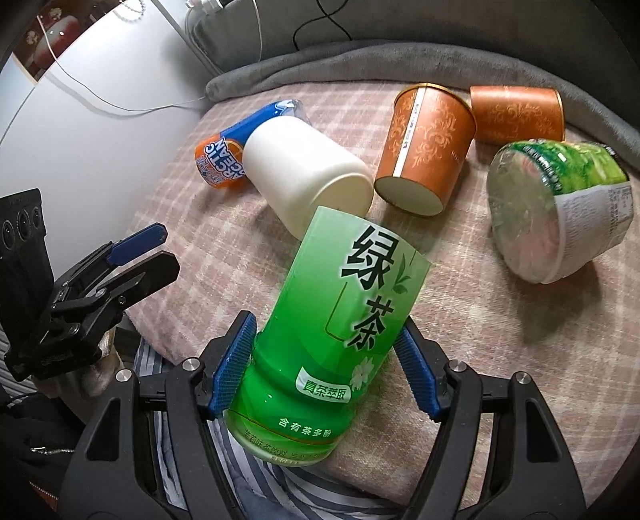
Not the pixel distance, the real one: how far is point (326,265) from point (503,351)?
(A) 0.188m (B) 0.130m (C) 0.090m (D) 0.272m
B
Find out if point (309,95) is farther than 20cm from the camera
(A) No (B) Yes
B
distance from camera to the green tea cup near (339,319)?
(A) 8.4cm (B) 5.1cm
A
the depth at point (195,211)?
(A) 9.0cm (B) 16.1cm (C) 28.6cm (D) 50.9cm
C
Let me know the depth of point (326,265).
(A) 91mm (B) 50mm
A
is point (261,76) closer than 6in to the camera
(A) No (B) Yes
A
